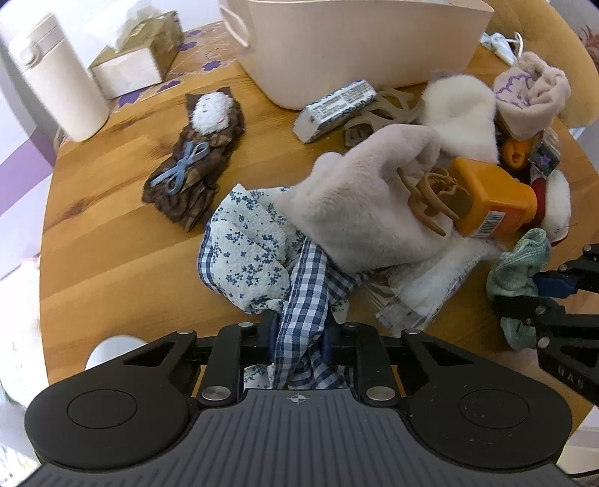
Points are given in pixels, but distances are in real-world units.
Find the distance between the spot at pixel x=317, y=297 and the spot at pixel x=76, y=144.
36.0 cm
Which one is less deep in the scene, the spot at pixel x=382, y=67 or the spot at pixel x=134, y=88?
the spot at pixel x=382, y=67
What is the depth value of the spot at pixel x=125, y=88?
25.9 cm
